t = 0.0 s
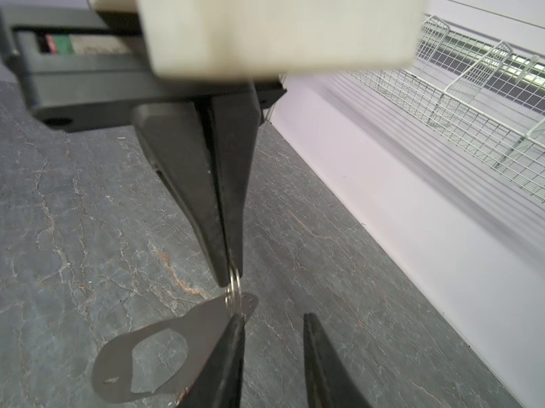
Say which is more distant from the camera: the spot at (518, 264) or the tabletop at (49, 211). the spot at (518, 264)
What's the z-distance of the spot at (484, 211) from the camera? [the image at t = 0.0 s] 17.0 inches
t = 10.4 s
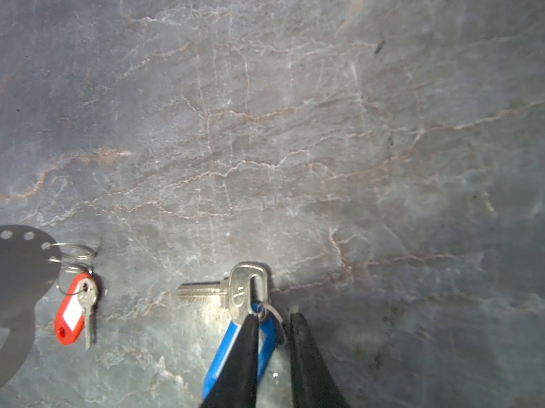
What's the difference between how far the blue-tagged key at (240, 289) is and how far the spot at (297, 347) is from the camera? 1.2 inches
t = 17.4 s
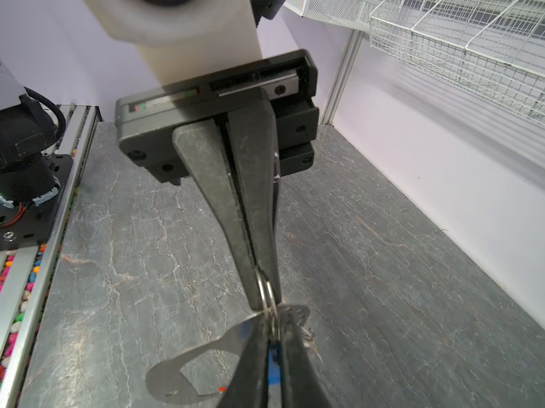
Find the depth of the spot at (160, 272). 12.9 inches
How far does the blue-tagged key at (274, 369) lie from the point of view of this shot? 2.7 inches
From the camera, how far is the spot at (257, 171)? 3.8 inches
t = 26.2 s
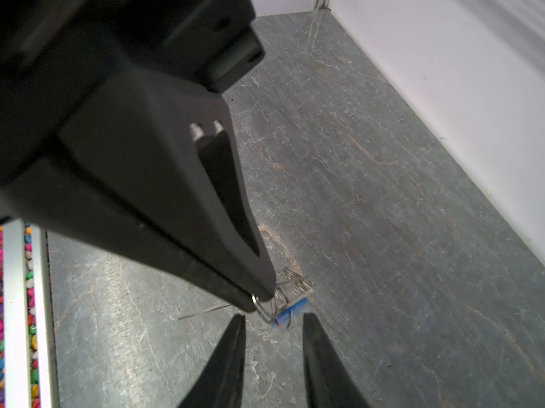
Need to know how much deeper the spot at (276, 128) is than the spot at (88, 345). 6.7 inches
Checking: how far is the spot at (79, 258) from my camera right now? 11.9 inches
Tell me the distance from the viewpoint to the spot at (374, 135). 18.5 inches
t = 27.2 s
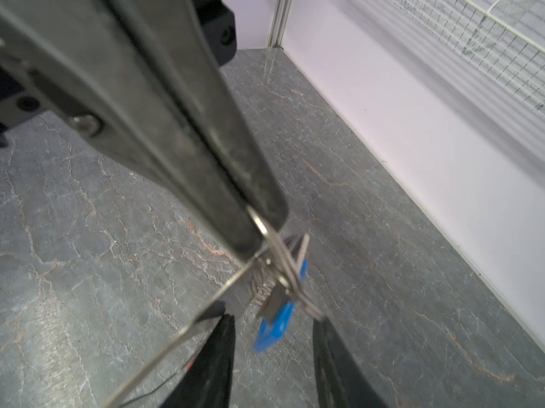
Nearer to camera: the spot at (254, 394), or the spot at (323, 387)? the spot at (323, 387)
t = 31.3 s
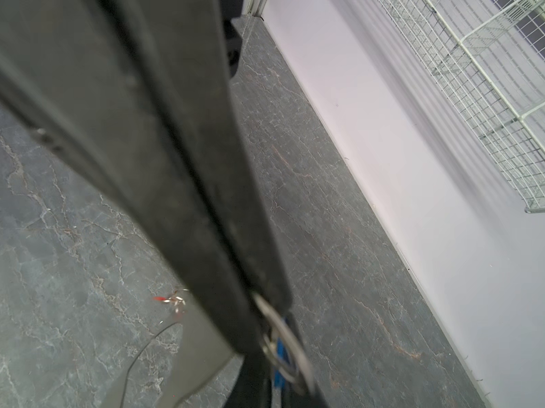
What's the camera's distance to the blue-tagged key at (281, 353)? 2.7 inches
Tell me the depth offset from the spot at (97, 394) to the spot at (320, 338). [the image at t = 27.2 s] -6.6 inches
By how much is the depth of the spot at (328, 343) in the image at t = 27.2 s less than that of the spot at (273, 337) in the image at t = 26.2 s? 8.8 inches
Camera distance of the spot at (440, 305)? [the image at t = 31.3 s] 20.8 inches
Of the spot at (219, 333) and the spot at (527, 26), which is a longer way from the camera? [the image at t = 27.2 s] the spot at (527, 26)
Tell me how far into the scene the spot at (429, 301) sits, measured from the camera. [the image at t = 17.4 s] 15.1 inches
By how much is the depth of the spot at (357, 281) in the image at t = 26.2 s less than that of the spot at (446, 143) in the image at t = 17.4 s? 7.4 inches
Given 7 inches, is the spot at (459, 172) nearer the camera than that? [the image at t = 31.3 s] no
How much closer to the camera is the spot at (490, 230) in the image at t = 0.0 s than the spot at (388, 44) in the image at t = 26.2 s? 4.9 inches
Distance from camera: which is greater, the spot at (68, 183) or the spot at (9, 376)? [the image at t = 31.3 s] the spot at (68, 183)
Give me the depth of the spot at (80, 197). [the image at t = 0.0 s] 13.0 inches
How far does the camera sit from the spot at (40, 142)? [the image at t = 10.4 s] 7.1 inches
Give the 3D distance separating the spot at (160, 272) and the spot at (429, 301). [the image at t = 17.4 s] 16.8 inches
